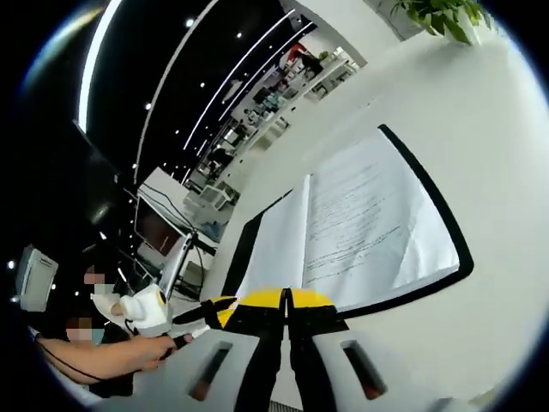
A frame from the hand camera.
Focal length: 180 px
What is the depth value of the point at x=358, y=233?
Its depth is about 8.0 inches.
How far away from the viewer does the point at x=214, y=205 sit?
The depth is 131.1 inches.
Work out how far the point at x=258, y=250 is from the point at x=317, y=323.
It's about 13.4 inches.
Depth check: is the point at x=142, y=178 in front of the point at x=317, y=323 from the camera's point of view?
nope
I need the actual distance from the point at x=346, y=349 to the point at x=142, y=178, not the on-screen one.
Somewhere around 207.4 inches.
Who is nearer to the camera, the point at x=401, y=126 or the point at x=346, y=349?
The point at x=346, y=349 is closer to the camera.
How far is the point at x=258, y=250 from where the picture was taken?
Roughly 15.8 inches.
